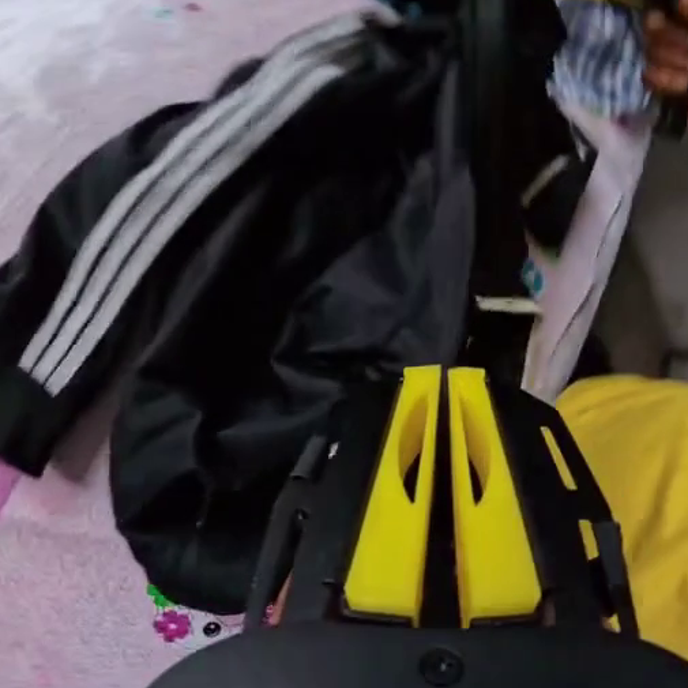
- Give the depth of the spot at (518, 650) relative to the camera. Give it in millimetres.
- It's roughly 41 millimetres from the lens.
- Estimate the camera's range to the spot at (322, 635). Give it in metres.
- Looks like 0.049 metres.
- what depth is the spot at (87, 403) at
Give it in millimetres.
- The spot at (87, 403) sits about 253 millimetres away.
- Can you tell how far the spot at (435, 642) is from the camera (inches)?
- Close to 1.8 inches.
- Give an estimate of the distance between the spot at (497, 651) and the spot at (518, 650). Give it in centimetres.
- About 0.3 centimetres apart.
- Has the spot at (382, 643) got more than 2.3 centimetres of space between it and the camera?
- yes
